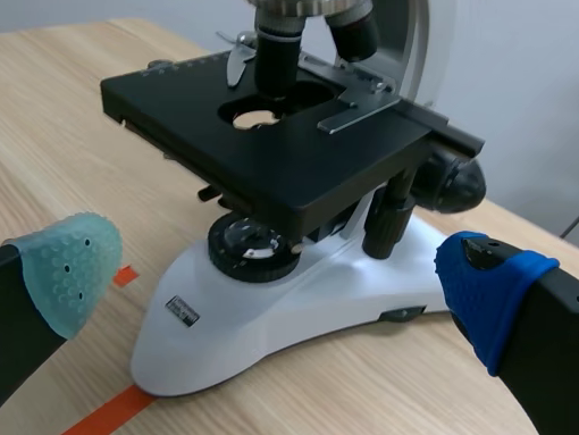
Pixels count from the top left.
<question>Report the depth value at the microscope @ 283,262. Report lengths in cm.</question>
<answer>28.9</answer>
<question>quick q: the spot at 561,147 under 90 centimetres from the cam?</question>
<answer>no</answer>
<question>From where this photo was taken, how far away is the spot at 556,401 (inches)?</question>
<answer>3.0</answer>
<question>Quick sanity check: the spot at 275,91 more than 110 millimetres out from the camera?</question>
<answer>yes</answer>
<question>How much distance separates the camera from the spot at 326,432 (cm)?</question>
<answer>29.2</answer>
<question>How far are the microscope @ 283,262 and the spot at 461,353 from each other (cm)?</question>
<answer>18.4</answer>
